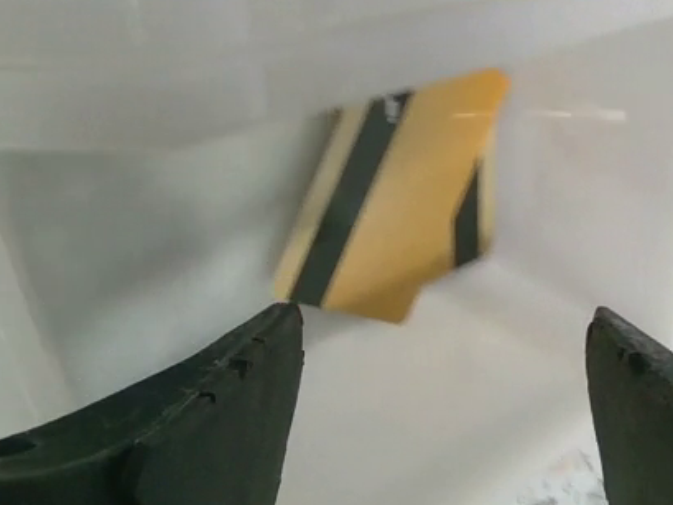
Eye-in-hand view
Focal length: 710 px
### Tell me how far into the scene pixel x=86, y=430 sits, measured from the camera. [centimetres] A rough figure will do.
Approx. 9 centimetres.

### Which is nearer in depth, pixel x=540, y=305 or pixel x=241, y=431?
Pixel x=241, y=431.

### Which object lies further away from the lens, pixel x=410, y=369 or pixel x=640, y=486?
Pixel x=410, y=369.

### Distance of pixel x=644, y=249 relative to pixel x=540, y=305? [centimetres] A rough figure will do.
Approx. 4 centimetres.

### the depth at pixel x=33, y=255? [centimetres] A rough figure will do.
Approx. 17 centimetres.

